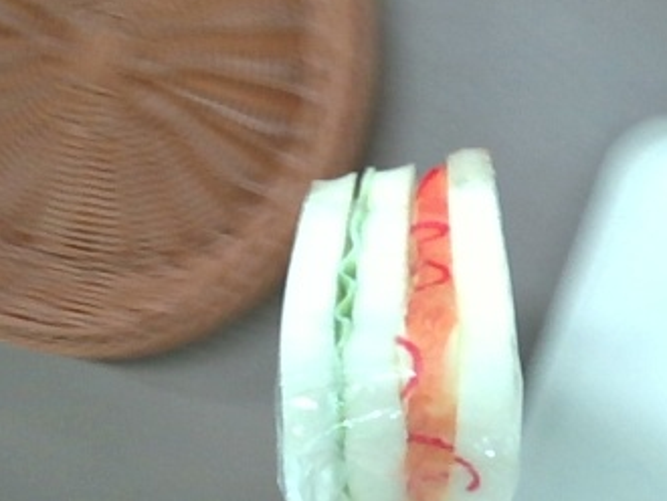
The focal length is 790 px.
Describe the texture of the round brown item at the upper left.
Woven, like wicker
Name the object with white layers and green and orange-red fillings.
It is a sandwich.
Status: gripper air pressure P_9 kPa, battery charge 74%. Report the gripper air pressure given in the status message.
The gripper air pressure is P_9 kPa.
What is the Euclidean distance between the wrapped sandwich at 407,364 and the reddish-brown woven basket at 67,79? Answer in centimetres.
Around 35.9 centimetres.
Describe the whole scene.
A sandwich with white bread and green and orange-red layers stands near the bottom of the view, with a round brown woven item at the upper left. A pale, smooth object is partly visible at the right edge, and the surface behind them is grey.
